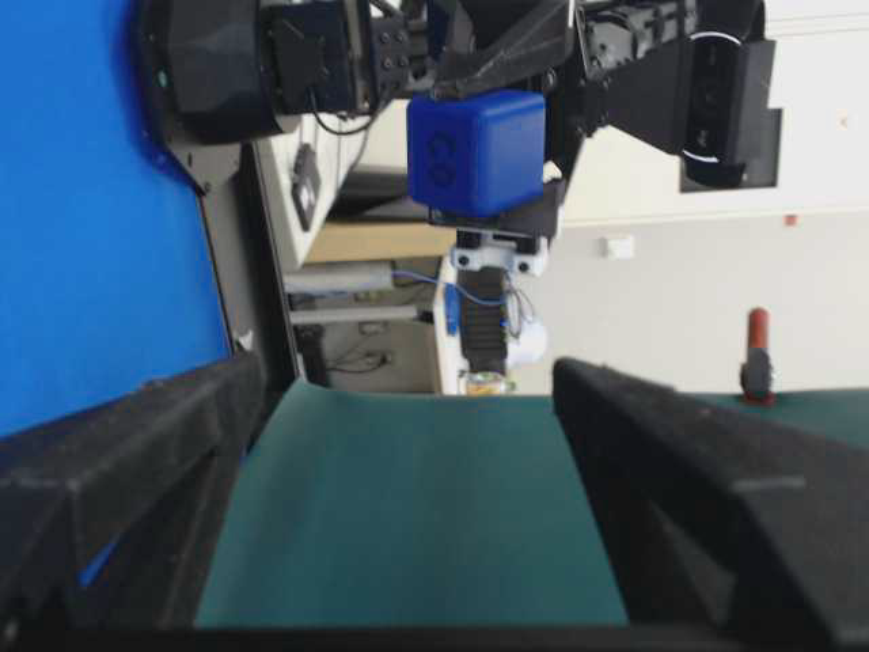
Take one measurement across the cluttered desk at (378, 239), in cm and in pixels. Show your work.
Actual size ≈ 11.0 cm
Endpoints: (378, 222), (380, 260)
Size in pixels = √((380 − 378)² + (260 − 222)²) = 38 px
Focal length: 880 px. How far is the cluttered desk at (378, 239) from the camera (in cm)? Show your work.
Depth = focal length × actual size / size in pixels = 880 × 11.0 / 38 = 254.7 cm
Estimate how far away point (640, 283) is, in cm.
280.1
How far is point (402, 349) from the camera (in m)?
3.148
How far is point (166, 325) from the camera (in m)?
0.694
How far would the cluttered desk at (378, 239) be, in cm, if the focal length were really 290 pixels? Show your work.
Depth = focal length × actual size / size in pixels = 290 × 11.0 / 38 = 83.9 cm
